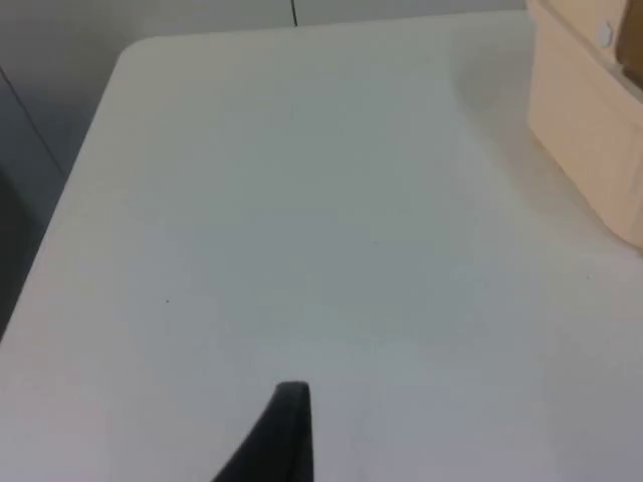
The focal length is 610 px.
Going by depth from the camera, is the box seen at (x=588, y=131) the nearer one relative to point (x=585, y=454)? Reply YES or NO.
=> NO
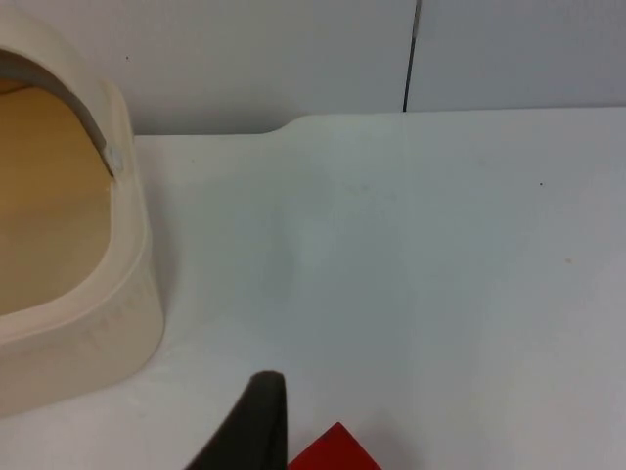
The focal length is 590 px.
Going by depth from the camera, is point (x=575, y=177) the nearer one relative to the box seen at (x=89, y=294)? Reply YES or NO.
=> NO
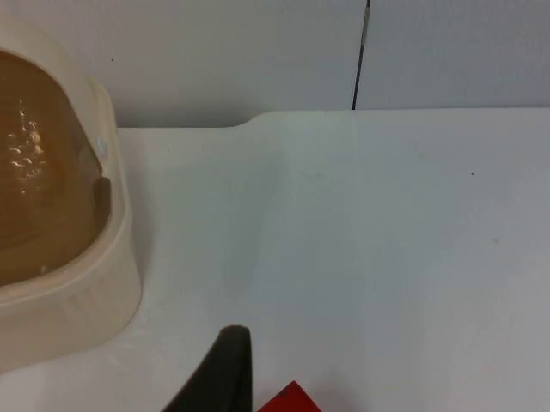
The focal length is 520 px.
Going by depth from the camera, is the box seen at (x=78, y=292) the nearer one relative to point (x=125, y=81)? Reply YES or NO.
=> YES
